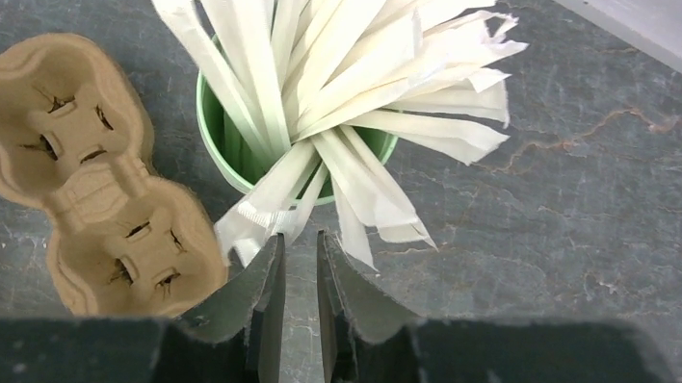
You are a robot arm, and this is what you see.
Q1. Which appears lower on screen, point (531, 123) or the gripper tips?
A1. The gripper tips

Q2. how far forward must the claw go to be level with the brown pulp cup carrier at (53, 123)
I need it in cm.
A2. Roughly 15.6 cm

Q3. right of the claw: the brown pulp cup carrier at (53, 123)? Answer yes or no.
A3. No

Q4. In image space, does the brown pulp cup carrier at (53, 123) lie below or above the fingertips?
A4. Above

